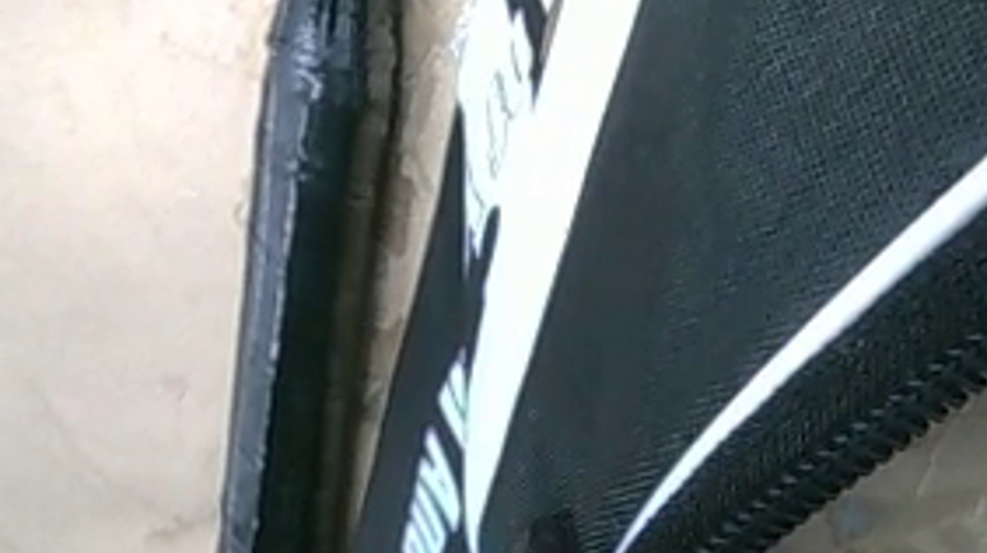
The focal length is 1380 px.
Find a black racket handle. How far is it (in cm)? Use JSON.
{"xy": [327, 82], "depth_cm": 26.7}
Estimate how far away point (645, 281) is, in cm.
13.9
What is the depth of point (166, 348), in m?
0.356
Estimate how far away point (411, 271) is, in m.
0.293
